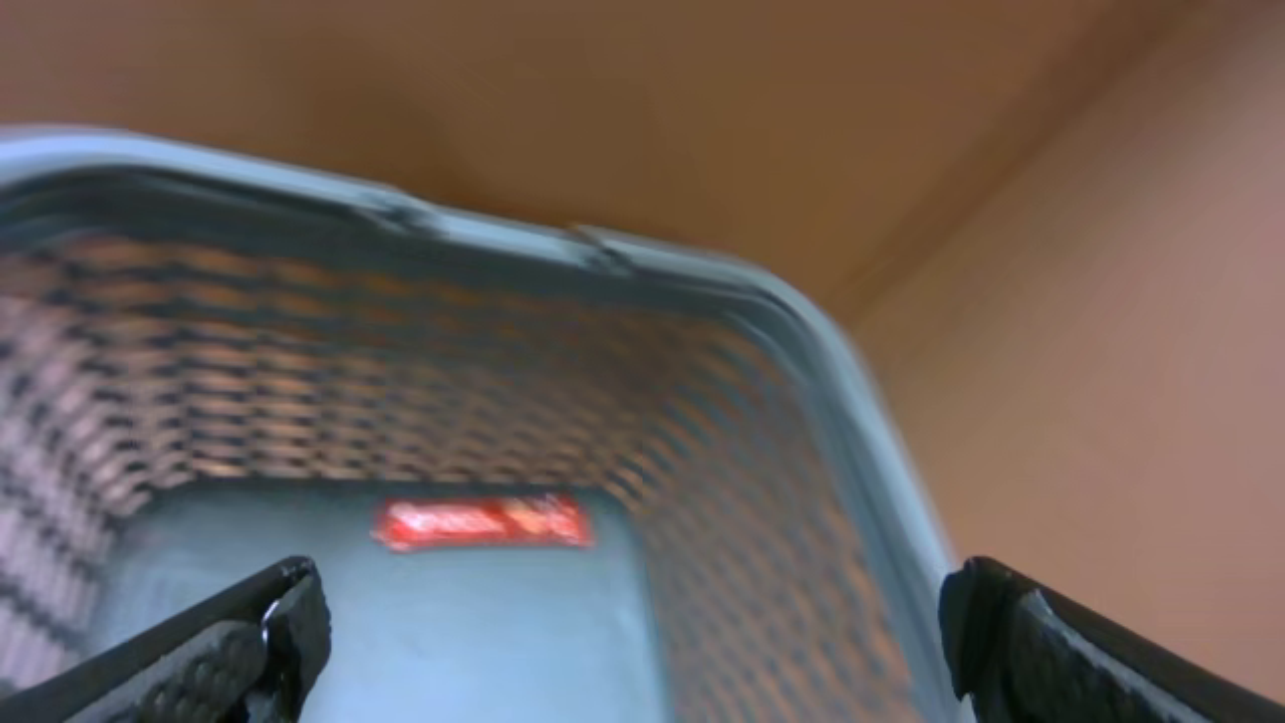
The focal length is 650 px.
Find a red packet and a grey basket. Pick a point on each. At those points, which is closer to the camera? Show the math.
Red packet: at (525, 521), depth: about 50.4 cm
Grey basket: at (288, 328), depth: about 33.0 cm
Comparison: 33.0 < 50.4
Closer to the camera: grey basket
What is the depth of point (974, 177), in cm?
52.9
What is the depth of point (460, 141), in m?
0.40
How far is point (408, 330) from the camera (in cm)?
35.0
